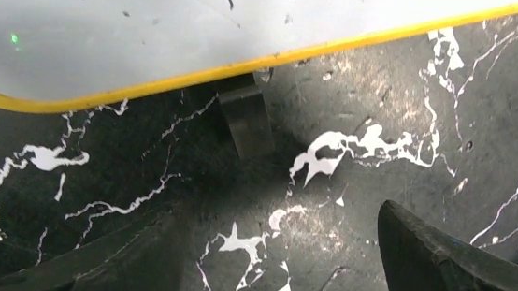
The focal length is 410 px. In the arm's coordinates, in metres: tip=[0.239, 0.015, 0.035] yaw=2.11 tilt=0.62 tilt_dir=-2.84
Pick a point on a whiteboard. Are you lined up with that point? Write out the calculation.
Whiteboard: pixel (69, 15)
Going straight down, the gripper lands at: (275, 189)
Offset right in the picture ≈ -0.053 m
Offset up in the picture ≈ 0.065 m
Picture right, in the arm's axes = (cos(yaw), sin(yaw)) = (cos(2.11), sin(2.11)) = (-0.513, 0.858)
Picture up, in the arm's axes = (-sin(yaw), cos(yaw)) = (-0.858, -0.513)
Move = offset right · picture right + offset up · picture up = -0.053 · (-0.513, 0.858) + 0.065 · (-0.858, -0.513) = (-0.029, -0.079) m
New position = tip + move = (0.239, 0.015) + (-0.029, -0.079) = (0.210, -0.064) m
Length of the move = √((-0.029)² + (-0.079)²) = 0.084 m
Lined up (within 0.02 m)? 0.084 ≥ 0.02, so no
